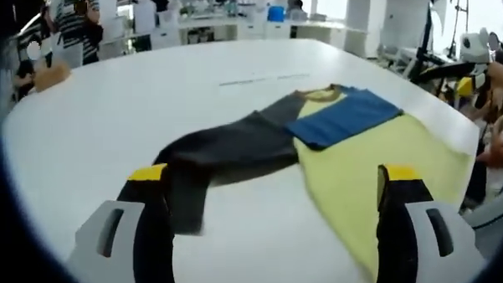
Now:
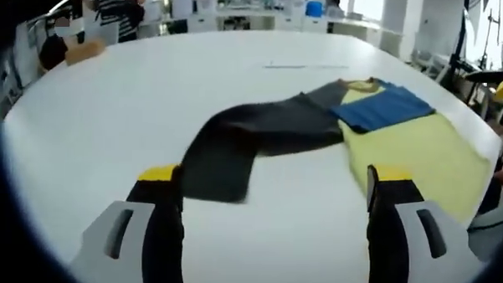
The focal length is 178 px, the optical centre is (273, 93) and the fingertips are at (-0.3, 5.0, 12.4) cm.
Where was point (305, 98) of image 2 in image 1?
[257, 117]
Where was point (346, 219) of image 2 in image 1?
[308, 242]
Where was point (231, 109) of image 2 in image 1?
[184, 137]
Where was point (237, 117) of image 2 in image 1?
[188, 147]
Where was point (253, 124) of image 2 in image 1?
[203, 154]
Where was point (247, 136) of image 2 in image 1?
[197, 169]
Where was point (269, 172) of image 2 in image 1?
[223, 202]
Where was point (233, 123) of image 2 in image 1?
[184, 154]
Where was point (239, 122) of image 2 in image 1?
[190, 153]
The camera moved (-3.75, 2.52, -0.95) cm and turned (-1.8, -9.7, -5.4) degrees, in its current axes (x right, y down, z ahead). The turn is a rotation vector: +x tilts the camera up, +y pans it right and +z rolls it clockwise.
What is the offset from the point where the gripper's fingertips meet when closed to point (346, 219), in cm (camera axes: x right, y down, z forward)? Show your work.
In image 1: (308, 242)
Lens distortion: too large to triangulate
Depth ≈ 14.6 cm
Right of the camera ≈ 8.0 cm
Down from the camera ≈ 13.7 cm
From the fingertips = (right, down, depth) − fingertips = (8.0, 13.7, 14.6) − (-0.3, 5.0, 12.4) = (8.3, 8.7, 2.2) cm
Between the fingers? no
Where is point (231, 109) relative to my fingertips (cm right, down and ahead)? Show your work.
In image 1: (184, 137)
Lens distortion: too large to triangulate
Depth ≈ 27.1 cm
Right of the camera ≈ -6.6 cm
Down from the camera ≈ 2.4 cm
From the fingertips = (right, down, depth) − fingertips = (-6.6, 2.4, 27.1) − (-0.3, 5.0, 12.4) = (-6.3, -2.6, 14.7) cm
Between the fingers? no
